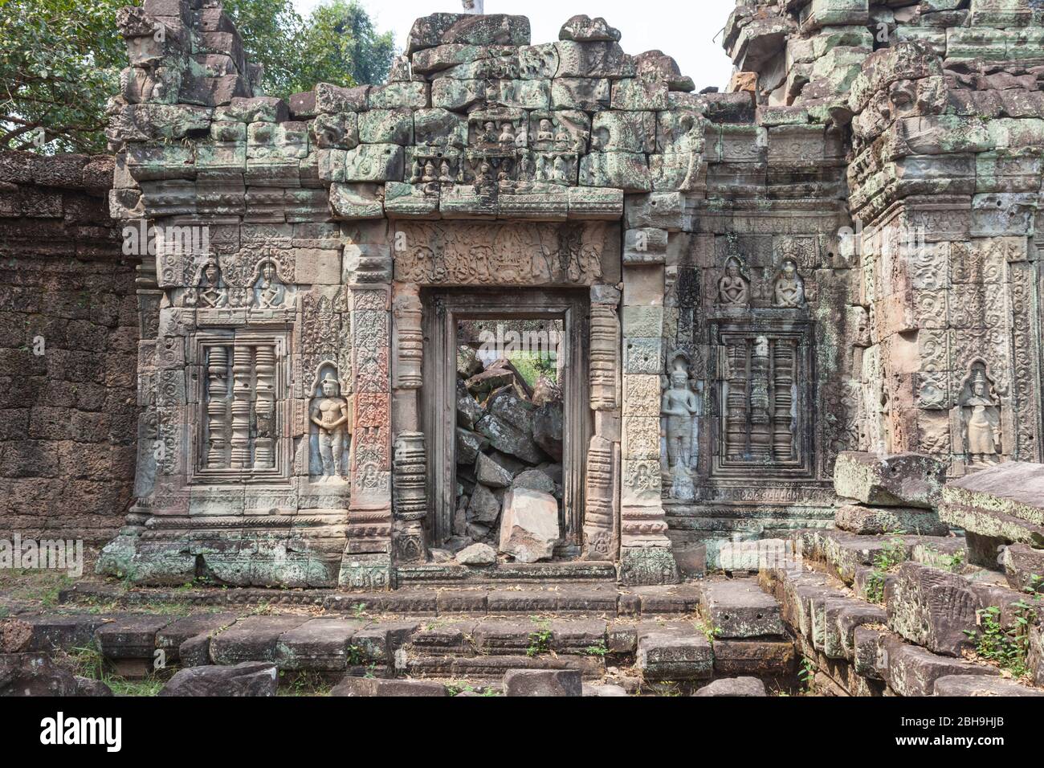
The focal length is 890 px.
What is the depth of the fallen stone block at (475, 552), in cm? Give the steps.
Endpoints: (455, 556), (497, 556)
Actual size ~ 33.8 cm
Size in pixels = 497 - 455 = 42 px
Distance from the camera = focal length * actual size / size in pixels = 890 * 33.8 / 42 = 716.2 cm
